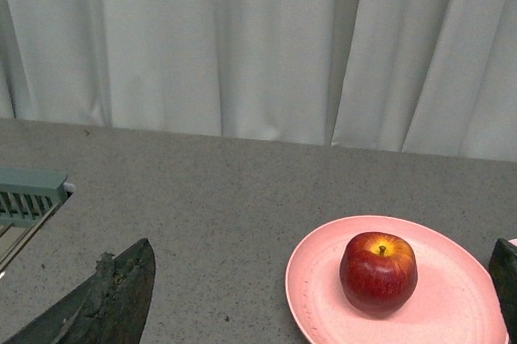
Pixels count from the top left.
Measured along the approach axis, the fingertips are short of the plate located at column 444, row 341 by 0.18 metres.
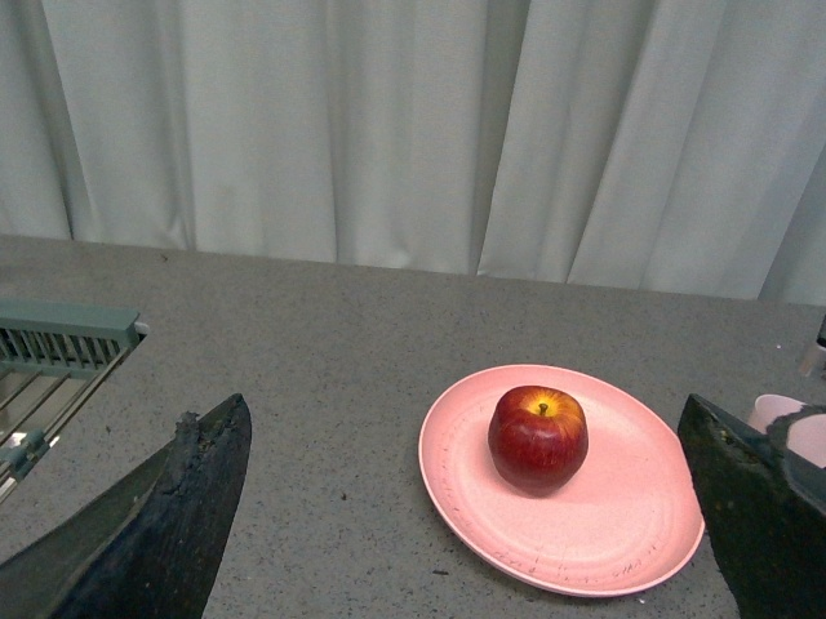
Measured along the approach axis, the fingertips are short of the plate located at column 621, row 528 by 0.18 metres.
